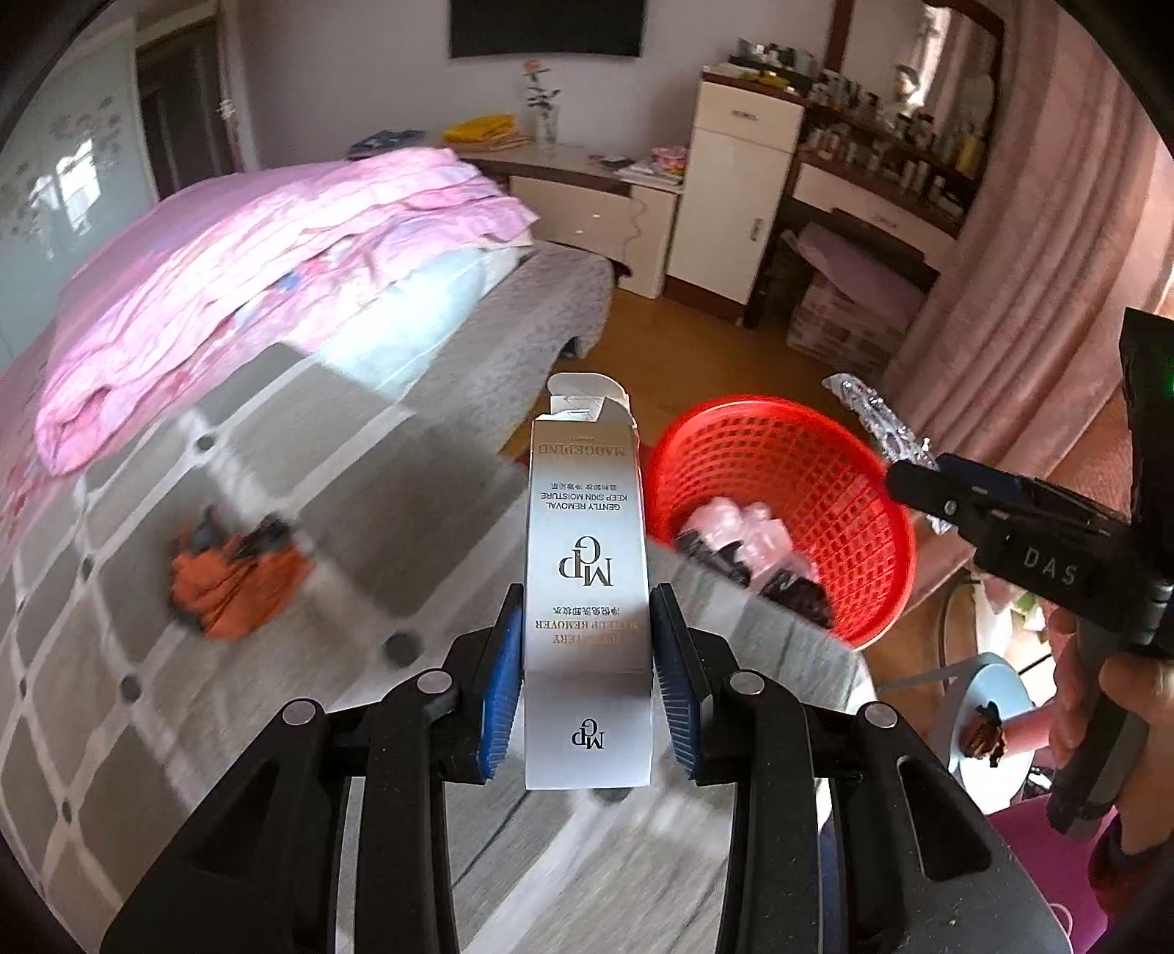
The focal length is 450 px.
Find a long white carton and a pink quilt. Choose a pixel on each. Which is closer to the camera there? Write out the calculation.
Long white carton: pixel (588, 641), depth: about 10.5 cm
Pink quilt: pixel (234, 266), depth: about 49.1 cm
Comparison: 10.5 < 49.1
Answer: long white carton
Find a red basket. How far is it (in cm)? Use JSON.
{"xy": [743, 448], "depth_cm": 36.8}
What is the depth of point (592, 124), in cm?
131.2
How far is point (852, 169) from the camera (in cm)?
85.0
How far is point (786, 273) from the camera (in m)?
1.303
